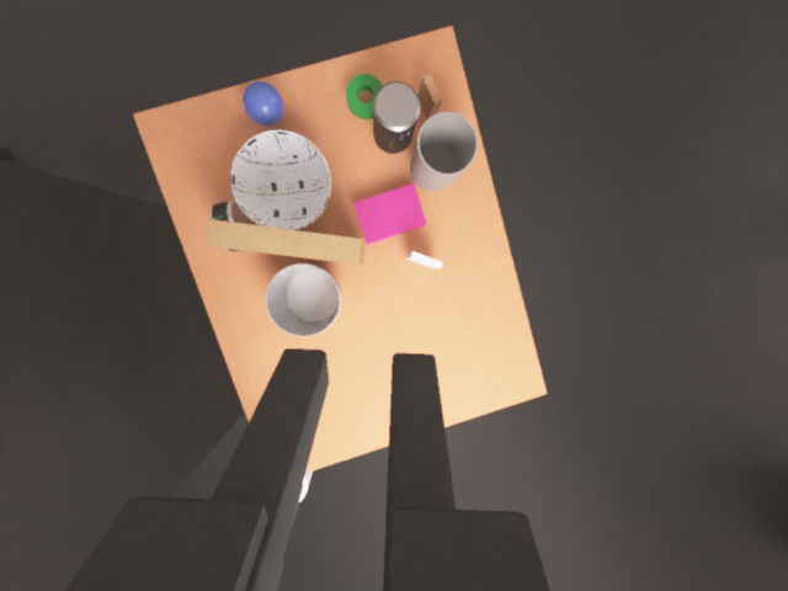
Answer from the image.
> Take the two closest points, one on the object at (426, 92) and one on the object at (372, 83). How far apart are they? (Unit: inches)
2.5in.
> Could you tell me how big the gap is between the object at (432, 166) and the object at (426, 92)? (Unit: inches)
1.5in.
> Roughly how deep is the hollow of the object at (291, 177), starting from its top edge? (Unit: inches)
2.8in.
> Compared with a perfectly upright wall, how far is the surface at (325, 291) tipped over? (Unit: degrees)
90 deg.
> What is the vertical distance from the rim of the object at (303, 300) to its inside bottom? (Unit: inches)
3.7in.
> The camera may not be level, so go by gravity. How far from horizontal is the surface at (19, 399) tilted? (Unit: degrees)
90 deg.
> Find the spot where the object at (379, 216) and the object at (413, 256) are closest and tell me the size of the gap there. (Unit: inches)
1.6in.
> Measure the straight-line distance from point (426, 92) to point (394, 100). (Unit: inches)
3.7in.
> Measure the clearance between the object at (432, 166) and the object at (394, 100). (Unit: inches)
0.5in.
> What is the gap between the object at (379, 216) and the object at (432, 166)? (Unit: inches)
0.4in.
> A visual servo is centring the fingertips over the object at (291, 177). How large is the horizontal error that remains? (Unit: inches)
8.9in.
